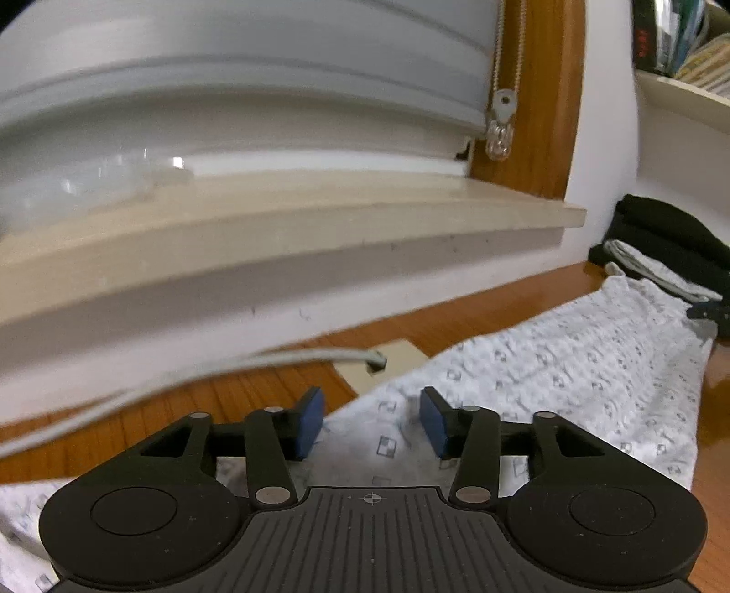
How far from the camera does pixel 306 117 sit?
9.77 inches

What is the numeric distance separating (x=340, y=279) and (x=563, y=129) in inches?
12.68

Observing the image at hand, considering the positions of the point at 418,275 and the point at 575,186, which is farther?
the point at 575,186

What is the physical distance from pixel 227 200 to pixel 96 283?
0.255 ft

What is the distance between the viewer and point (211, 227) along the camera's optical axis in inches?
5.19

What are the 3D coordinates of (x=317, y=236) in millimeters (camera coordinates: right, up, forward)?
(-29, 38, 168)

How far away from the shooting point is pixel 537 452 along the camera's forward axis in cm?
7.3

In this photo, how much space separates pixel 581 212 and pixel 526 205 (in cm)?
16.0

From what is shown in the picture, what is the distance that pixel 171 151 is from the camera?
0.195 meters

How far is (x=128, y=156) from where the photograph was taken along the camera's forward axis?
0.569 ft

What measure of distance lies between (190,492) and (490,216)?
0.860ft

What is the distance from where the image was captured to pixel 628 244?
21.05 inches

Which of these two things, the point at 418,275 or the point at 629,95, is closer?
the point at 418,275

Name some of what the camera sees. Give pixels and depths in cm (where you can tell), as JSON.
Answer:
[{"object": "cream windowsill", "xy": [274, 228], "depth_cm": 15.1}, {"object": "grey cable", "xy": [274, 361]}, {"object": "wooden table", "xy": [479, 315], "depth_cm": 31.6}, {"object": "grey roller shutter", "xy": [228, 69], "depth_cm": 17.7}, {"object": "beaded cord", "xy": [502, 105]}, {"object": "pale flat square", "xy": [393, 365], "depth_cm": 23.4}]

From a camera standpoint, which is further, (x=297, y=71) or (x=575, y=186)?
(x=575, y=186)

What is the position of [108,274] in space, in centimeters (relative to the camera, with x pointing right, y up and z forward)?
(-11.0, 1.5, 10.9)

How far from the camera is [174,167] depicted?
174mm

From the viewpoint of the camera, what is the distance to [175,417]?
16.4 centimetres
